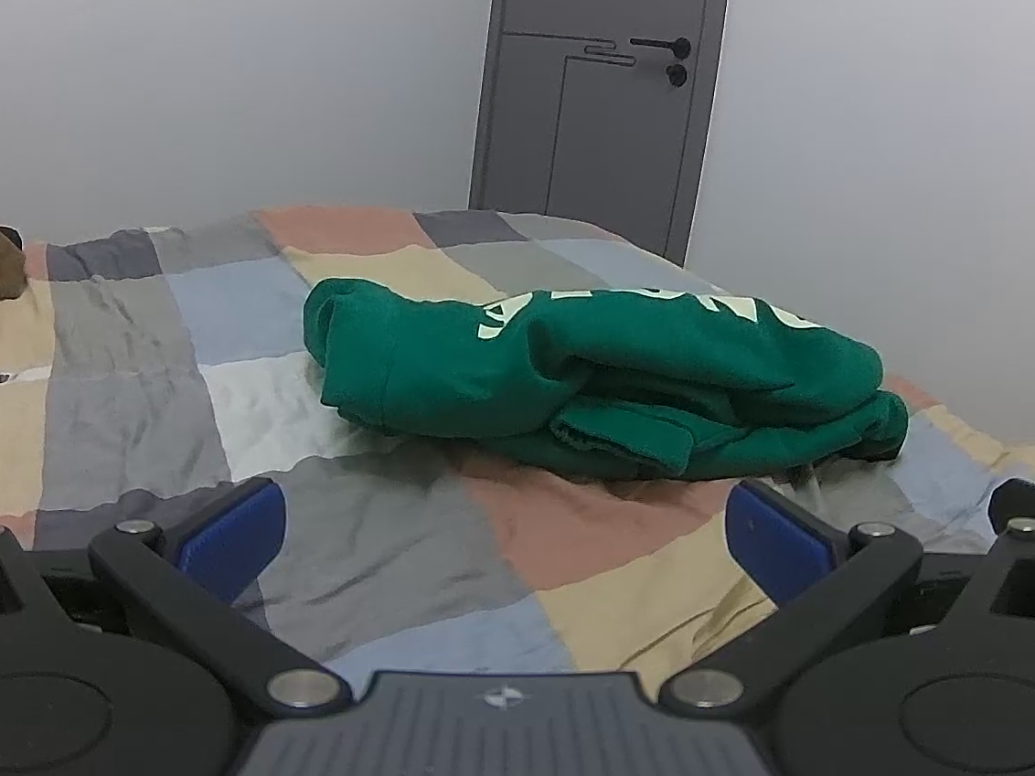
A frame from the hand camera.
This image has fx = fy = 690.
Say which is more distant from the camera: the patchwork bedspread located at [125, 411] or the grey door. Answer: The farther one is the grey door.
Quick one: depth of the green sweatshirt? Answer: Its depth is about 0.536 m.
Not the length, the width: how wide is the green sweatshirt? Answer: Roughly 0.149 m.
